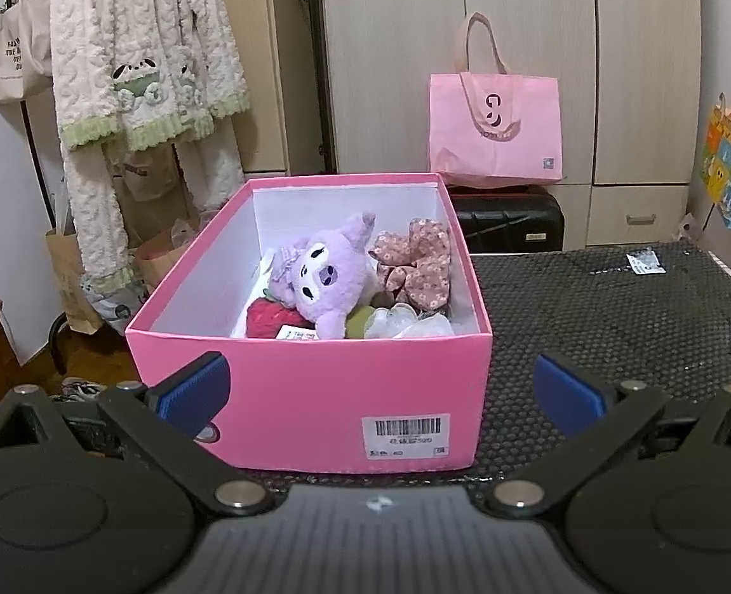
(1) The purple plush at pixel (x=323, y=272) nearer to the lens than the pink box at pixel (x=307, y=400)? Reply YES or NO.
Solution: NO.
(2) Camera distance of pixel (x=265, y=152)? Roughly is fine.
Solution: Around 131 centimeters.
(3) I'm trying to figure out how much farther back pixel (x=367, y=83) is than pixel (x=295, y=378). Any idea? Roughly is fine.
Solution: Around 84 centimeters.
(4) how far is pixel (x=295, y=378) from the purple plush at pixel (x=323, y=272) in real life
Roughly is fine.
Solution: Around 13 centimeters.
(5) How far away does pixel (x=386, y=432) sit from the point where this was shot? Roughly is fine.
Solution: Around 26 centimeters.
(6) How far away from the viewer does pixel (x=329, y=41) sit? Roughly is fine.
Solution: Around 104 centimeters.
